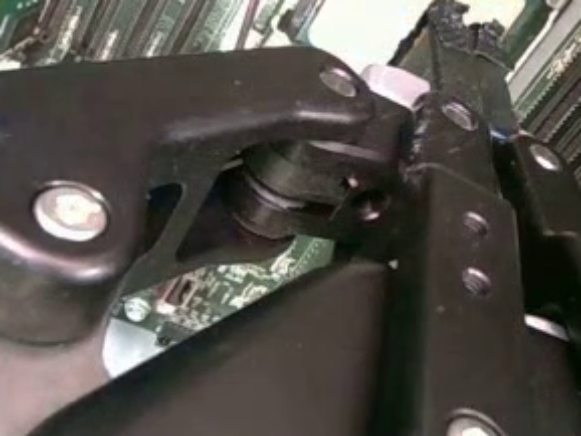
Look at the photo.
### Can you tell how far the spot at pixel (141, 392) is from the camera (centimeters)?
6.5 cm

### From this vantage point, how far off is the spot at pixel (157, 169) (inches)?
3.4 in

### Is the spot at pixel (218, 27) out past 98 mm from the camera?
Yes

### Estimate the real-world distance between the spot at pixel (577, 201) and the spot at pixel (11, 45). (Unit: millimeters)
134 mm

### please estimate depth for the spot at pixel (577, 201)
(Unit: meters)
0.116 m

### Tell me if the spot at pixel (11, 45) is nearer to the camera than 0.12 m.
No

